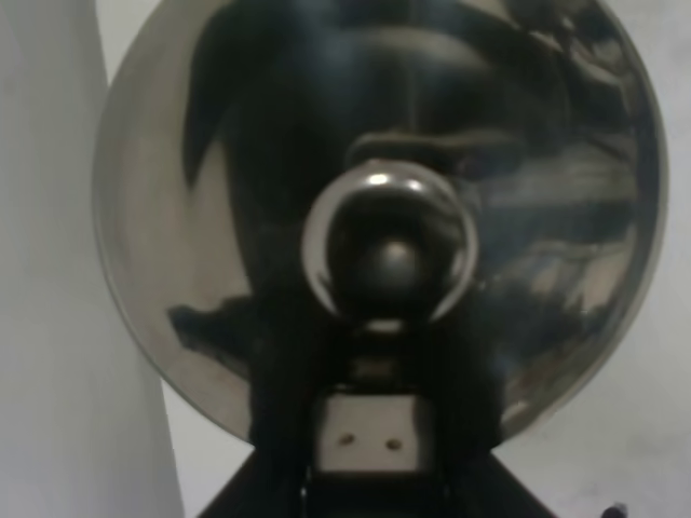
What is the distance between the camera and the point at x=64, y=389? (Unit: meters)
~0.353 m.
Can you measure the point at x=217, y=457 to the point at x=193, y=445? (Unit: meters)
~0.014 m.
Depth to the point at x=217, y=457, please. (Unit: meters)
~0.300 m.
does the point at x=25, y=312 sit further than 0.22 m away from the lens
Yes.
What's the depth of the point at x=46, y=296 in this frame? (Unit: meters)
~0.340 m.
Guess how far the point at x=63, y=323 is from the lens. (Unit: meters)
~0.346 m.
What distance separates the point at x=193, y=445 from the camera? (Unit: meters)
~0.306 m.
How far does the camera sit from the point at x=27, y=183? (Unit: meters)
~0.325 m.
